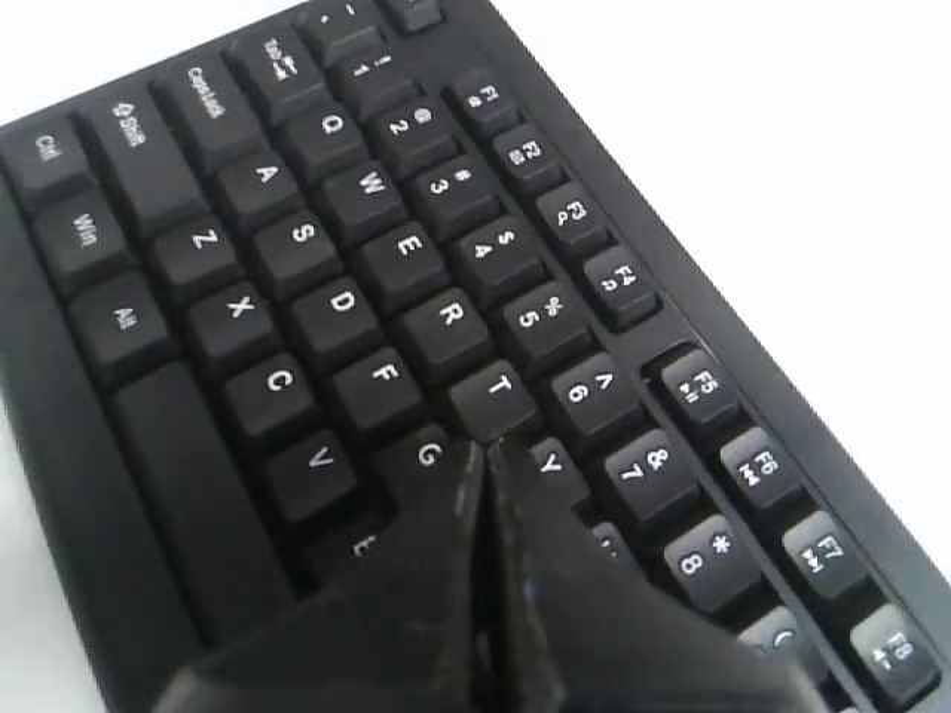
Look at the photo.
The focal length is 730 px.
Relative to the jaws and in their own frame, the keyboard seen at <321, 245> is 0.035m to the left, 0.034m up and 0.057m forward.
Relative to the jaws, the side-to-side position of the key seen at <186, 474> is 0.057m to the left.
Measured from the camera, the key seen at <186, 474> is 0.143m away.
